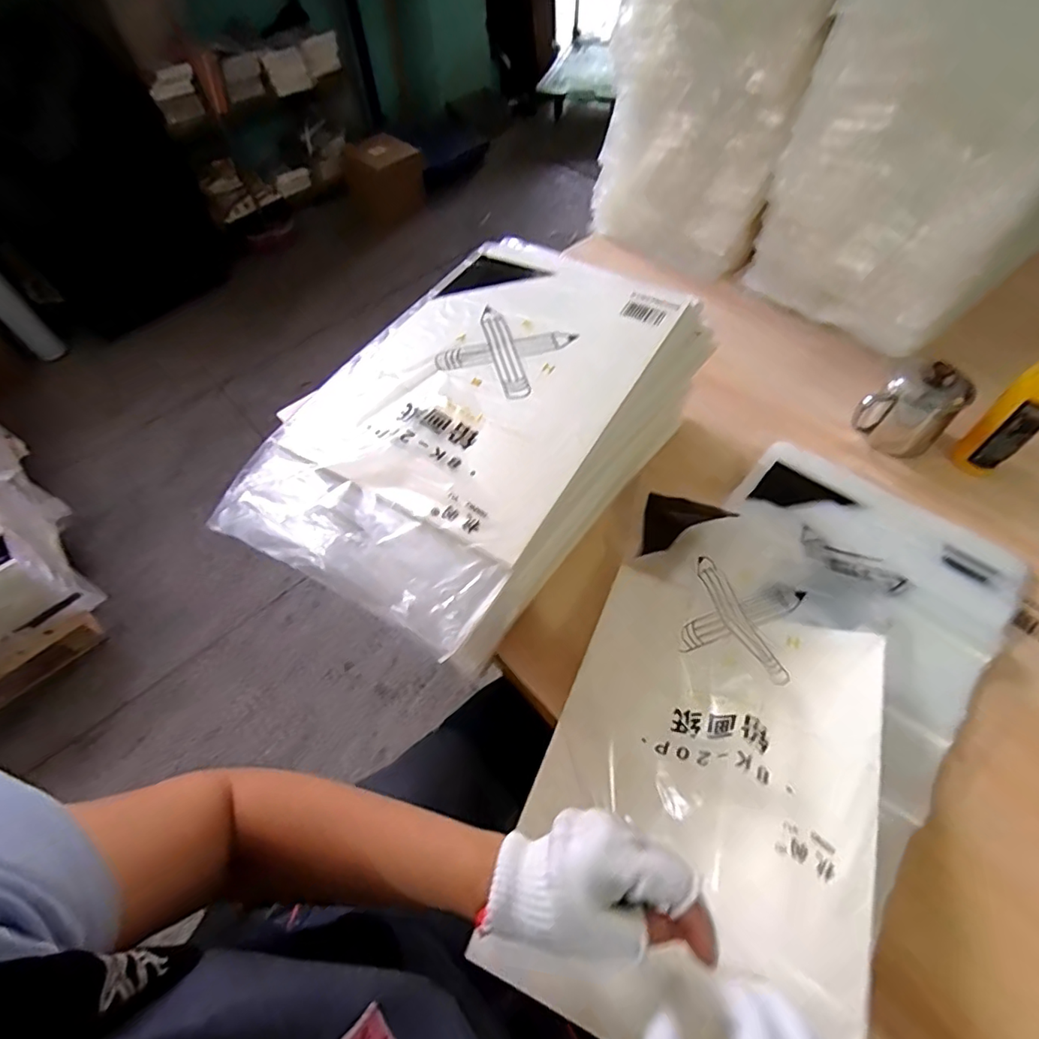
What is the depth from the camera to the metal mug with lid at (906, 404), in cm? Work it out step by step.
Edges: (871, 448), (954, 366)
True span across the line of sight ≈ 14.4 cm
Span in the image = √((954 - 871)² + (448 - 366)²) = 117 px
Focal length ≈ 540 px
Distance from the camera = focal length × true span / span in the image = 540 × 14.4 / 117 = 66.5 cm
